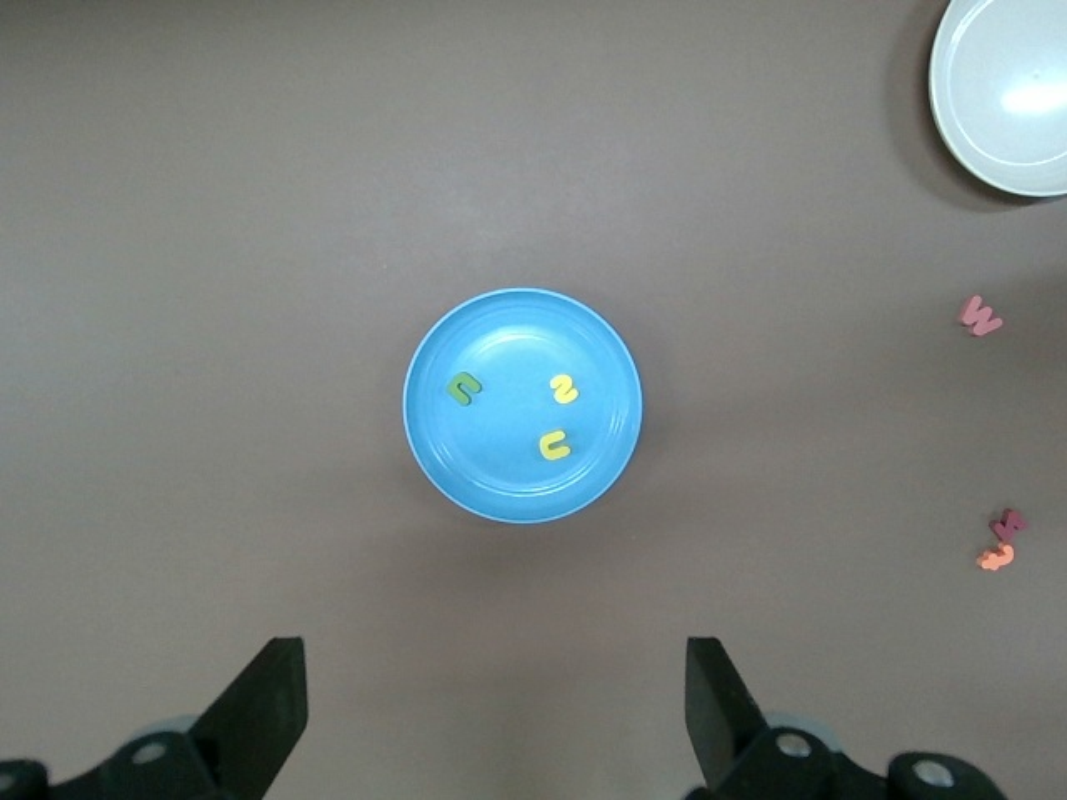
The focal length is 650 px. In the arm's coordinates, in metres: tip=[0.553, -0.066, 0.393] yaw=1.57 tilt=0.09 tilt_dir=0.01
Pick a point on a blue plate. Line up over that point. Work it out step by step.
Blue plate: at (524, 384)
Where the gripper would land: (526, 397)
Error right in the image ≈ -0.002 m
Error up in the image ≈ 0.012 m
Image right, in the arm's axes = (cos(yaw), sin(yaw)) = (cos(1.57), sin(1.57)) = (0.001, 1.000)
Image up, in the arm's axes = (-sin(yaw), cos(yaw)) = (-1.000, 0.001)
Move = error right × image right + error up × image up = -0.002 × (0.001, 1.000) + 0.012 × (-1.000, 0.001) = (-0.012, -0.002) m
Target = tip + move = (0.553, -0.066) + (-0.012, -0.002) = (0.541, -0.068) m
Distance to move = √((-0.012)² + (-0.002)²) = 0.012 m
Lined up before moving (within 0.02 m)? 0.012 < 0.02, so yes
